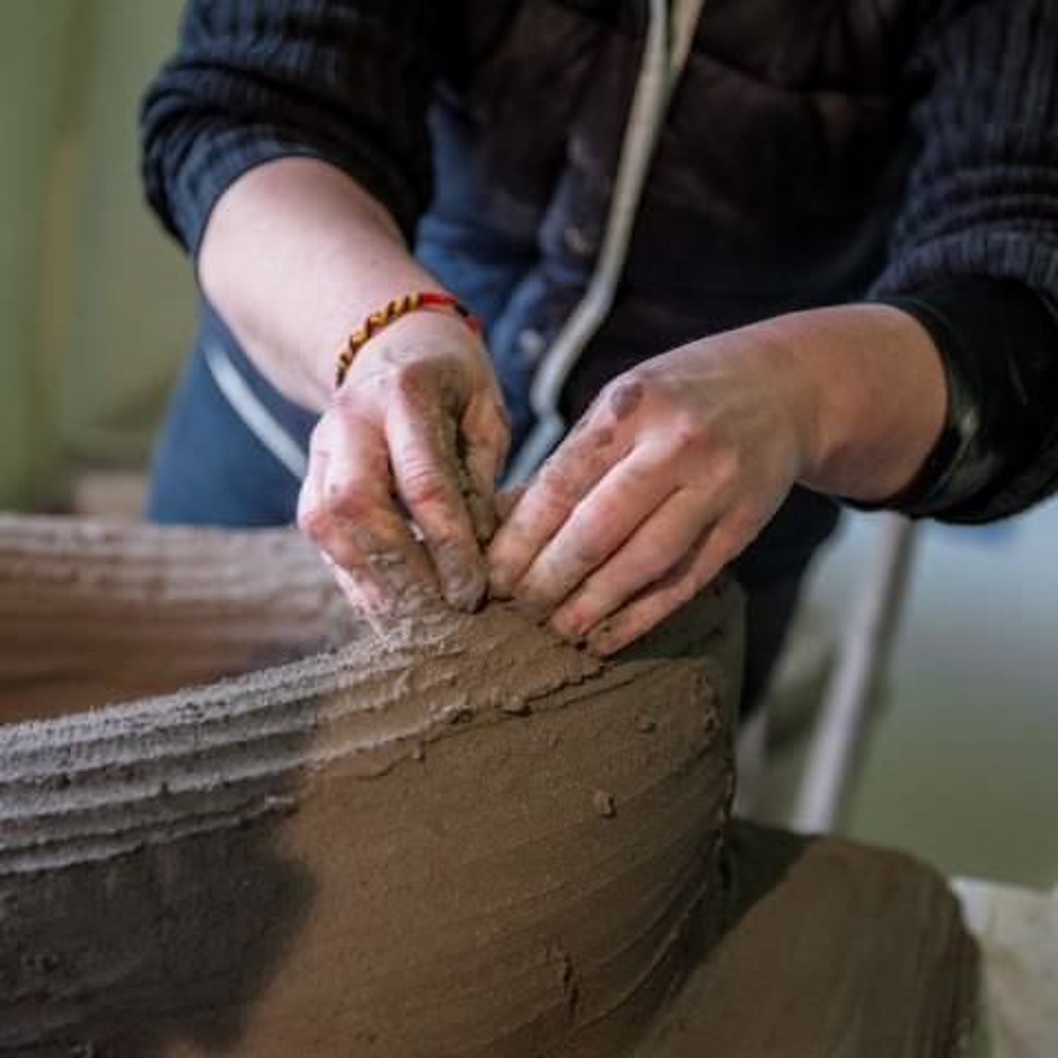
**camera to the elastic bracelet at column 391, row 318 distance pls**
116.3 centimeters

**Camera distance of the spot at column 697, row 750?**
110.9 centimeters

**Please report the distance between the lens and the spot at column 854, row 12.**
130.6 centimeters

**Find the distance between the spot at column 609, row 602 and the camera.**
107.3 centimeters

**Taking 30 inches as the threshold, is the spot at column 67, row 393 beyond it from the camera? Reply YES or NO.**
YES

